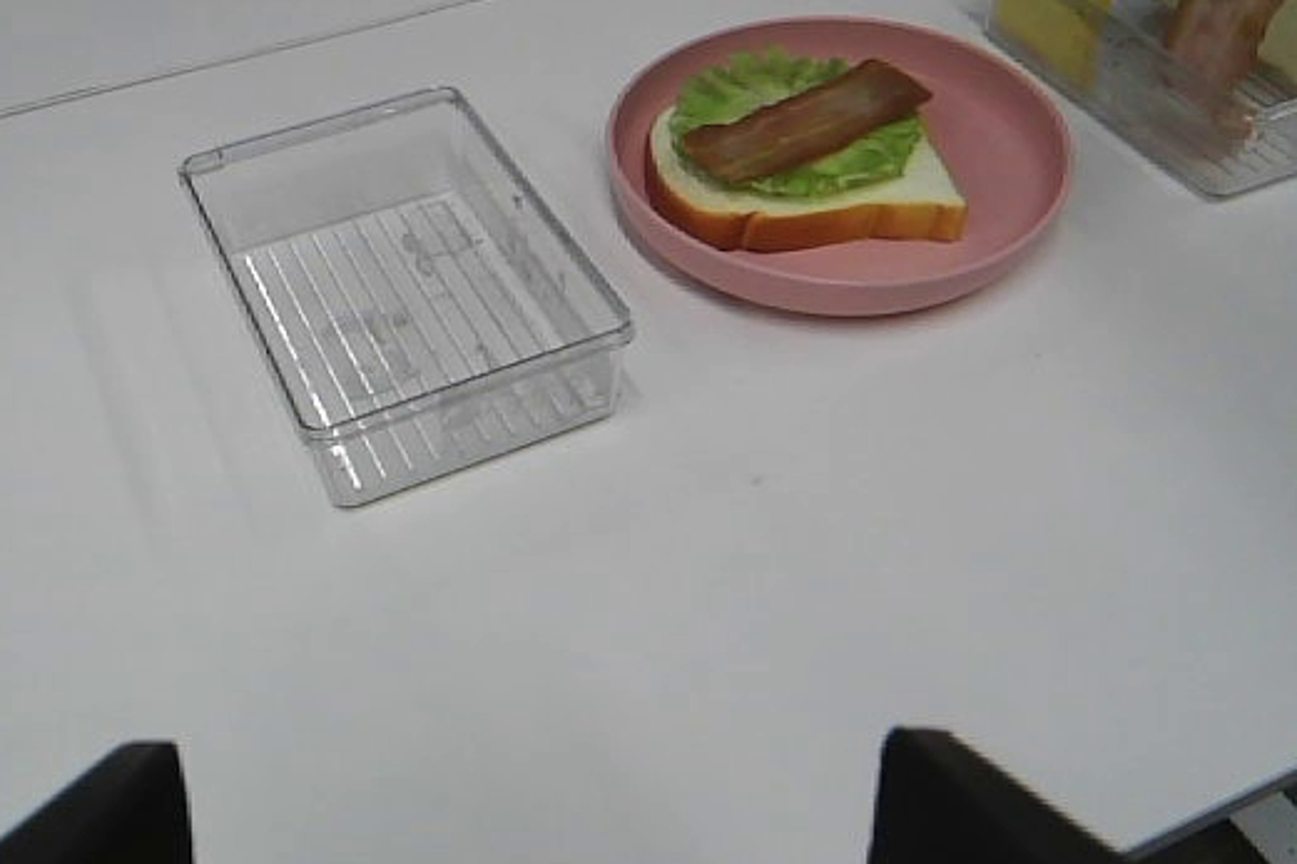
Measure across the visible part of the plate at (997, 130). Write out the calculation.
True size ≈ 20.3 cm
Edge pixels: (611, 166), (1069, 166)
Apparent size = 1069 - 611 = 458 px
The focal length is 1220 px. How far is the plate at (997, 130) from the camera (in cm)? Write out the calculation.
Distance = focal length * true size / apparent size = 1220 * 20.3 / 458 = 54.1 cm
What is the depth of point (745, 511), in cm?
46.5
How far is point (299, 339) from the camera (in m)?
0.536
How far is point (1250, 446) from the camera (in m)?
0.477
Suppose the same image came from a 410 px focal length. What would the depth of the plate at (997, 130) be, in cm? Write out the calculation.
Distance = focal length * true size / apparent size = 410 * 20.3 / 458 = 18.2 cm
